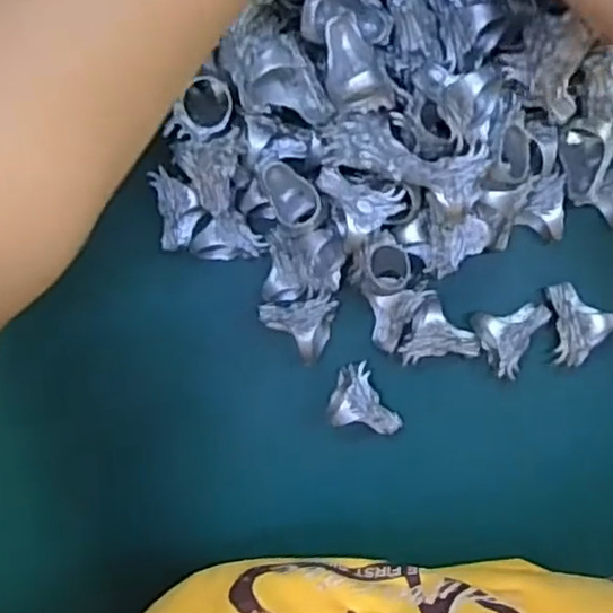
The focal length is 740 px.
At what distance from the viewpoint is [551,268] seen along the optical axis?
36.8 centimetres

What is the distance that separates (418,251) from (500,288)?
47 mm

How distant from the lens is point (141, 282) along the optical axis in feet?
1.27

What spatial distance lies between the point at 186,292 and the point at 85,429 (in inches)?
3.43

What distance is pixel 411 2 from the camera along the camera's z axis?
12.58 inches

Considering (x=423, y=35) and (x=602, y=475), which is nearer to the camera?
(x=423, y=35)

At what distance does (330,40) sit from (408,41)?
3.5 cm

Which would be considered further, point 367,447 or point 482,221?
point 367,447

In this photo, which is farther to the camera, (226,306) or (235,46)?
(226,306)

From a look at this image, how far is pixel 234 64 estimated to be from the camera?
348 millimetres

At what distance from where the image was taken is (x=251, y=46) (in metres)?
0.34

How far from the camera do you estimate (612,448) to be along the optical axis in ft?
1.19

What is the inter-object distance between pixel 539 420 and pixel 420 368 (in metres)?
0.07

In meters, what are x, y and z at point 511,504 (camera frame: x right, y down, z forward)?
(0.108, 0.104, 0.373)

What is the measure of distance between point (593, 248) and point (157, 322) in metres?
0.22

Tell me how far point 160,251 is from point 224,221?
1.60 inches

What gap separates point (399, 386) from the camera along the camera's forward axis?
37.9 centimetres

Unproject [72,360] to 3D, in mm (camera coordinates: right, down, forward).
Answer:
(-116, 28, 377)

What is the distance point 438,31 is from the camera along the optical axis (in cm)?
32.9

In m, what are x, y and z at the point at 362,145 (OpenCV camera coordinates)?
(0.025, -0.068, 0.329)

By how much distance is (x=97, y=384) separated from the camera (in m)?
0.38
